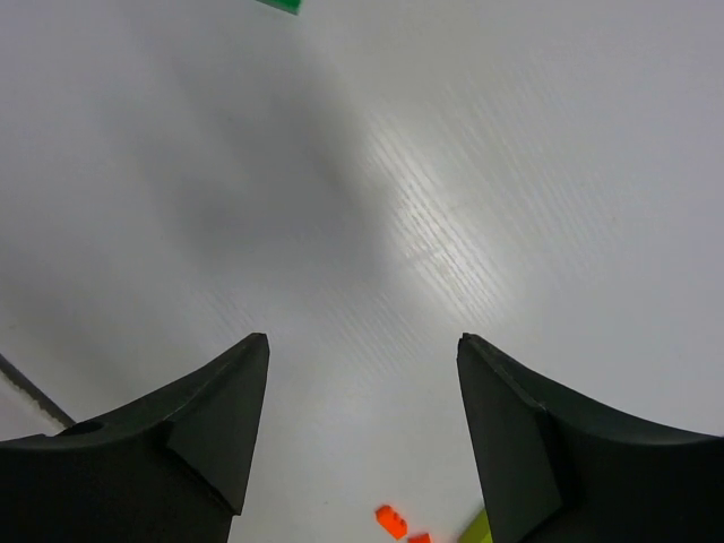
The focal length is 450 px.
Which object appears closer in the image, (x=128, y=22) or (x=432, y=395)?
(x=128, y=22)

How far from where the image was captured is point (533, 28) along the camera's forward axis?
0.23 meters

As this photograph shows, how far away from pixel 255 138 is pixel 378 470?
225mm

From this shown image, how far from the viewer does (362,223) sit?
255mm

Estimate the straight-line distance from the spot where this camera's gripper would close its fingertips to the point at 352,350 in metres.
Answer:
0.13

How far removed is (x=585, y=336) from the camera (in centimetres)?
28.3

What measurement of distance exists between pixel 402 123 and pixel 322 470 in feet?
0.74

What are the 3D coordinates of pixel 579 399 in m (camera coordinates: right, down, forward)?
(0.042, 0.025, 0.089)

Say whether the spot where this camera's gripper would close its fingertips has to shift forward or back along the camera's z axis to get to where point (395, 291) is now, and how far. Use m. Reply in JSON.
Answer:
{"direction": "forward", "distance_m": 0.118}

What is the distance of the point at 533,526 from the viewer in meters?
0.08

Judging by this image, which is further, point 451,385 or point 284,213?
point 451,385

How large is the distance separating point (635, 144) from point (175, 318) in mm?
285

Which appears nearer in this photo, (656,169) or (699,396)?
(656,169)

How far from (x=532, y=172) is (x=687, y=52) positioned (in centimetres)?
10.3

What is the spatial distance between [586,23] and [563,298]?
0.503ft

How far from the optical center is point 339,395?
28.4cm

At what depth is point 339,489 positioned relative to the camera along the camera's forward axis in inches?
11.94

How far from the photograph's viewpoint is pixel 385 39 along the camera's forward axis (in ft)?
0.75

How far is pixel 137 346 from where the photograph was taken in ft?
0.88

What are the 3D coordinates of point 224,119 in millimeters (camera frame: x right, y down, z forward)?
(-78, -84, 236)

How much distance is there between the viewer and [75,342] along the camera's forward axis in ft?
0.87

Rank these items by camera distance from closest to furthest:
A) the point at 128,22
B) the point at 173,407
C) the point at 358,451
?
1. the point at 173,407
2. the point at 128,22
3. the point at 358,451

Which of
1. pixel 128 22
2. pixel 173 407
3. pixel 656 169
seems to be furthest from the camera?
pixel 656 169

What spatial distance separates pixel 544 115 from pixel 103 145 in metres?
0.24

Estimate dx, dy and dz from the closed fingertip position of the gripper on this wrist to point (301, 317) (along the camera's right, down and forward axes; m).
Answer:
(-0.039, 0.003, 0.119)

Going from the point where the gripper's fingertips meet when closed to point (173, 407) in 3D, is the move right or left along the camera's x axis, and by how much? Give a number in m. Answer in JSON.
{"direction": "left", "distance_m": 0.035}

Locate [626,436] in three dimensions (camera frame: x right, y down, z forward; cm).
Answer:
(3.7, 2.3, 6.3)
